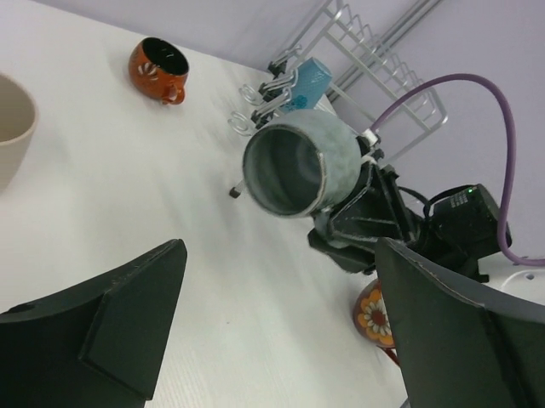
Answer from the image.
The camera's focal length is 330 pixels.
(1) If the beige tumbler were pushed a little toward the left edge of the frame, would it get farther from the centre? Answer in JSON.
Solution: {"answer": "yes"}
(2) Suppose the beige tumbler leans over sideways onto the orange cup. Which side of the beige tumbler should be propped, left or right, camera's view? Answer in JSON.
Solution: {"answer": "right"}
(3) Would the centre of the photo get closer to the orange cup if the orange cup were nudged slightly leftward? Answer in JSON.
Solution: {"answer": "no"}
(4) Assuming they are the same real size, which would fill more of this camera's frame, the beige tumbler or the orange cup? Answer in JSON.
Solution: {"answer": "the beige tumbler"}
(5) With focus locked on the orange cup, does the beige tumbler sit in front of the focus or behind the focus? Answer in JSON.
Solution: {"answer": "in front of the focus"}
